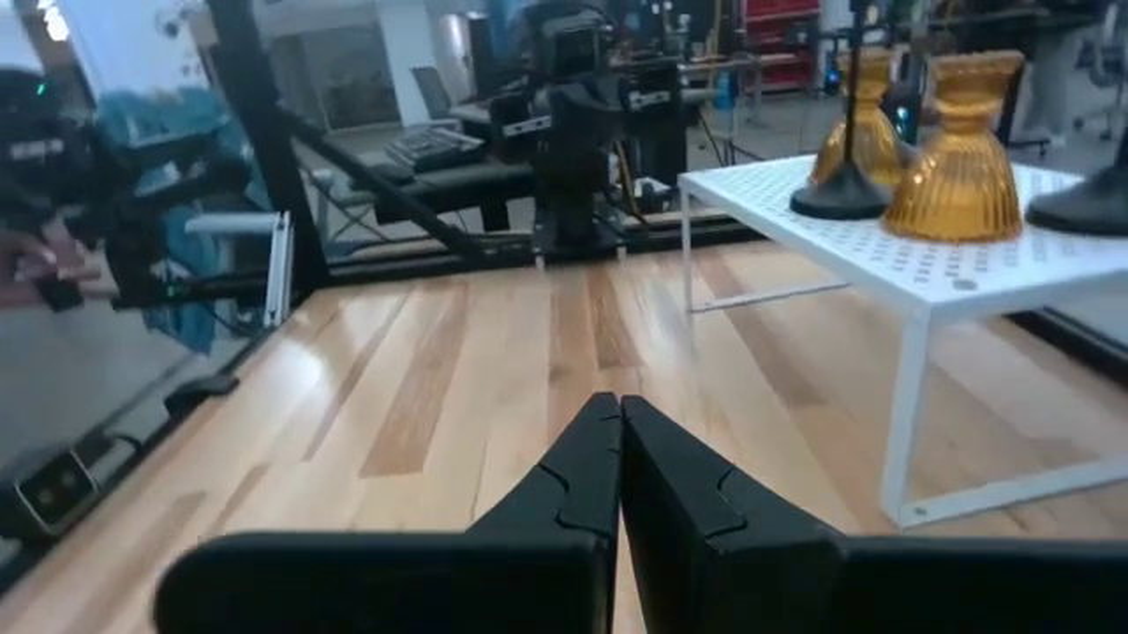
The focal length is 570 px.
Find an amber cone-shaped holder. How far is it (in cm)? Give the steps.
Pixel: (954, 205)
Edges: (952, 242), (954, 55)
Span in the image = √((954 - 952)² + (242 - 55)²) = 187 px
Real span ≈ 9.5 cm
Distance from the camera = focal length × real span / span in the image = 570 × 9.5 / 187 = 29.0 cm
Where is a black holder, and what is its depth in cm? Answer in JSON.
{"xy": [843, 199], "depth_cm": 36.5}
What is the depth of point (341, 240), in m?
0.810
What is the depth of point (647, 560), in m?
0.079
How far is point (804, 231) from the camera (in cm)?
34.8
